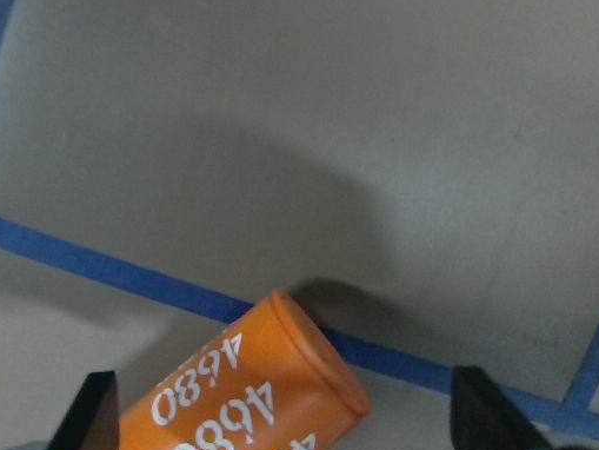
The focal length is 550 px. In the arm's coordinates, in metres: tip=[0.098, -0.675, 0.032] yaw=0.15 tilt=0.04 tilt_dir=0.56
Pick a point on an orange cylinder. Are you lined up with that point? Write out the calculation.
Orange cylinder: pixel (266, 395)
Going straight down, the gripper lands at: (279, 381)
Offset right in the image ≈ -0.005 m
Offset up in the image ≈ 0.001 m
Image right, in the arm's axes = (cos(yaw), sin(yaw)) = (cos(0.15), sin(0.15)) = (0.989, 0.149)
Image up, in the arm's axes = (-sin(yaw), cos(yaw)) = (-0.149, 0.989)
Move = offset right · image right + offset up · image up = -0.005 · (0.989, 0.149) + 0.001 · (-0.149, 0.989) = (-0.005, 0.000) m
New position = tip + move = (0.098, -0.675) + (-0.005, 0.000) = (0.093, -0.675) m
Length of the move = √((-0.005)² + 0.000²) = 0.005 m
Lined up (within 0.02 m)? 0.005 < 0.02, so yes
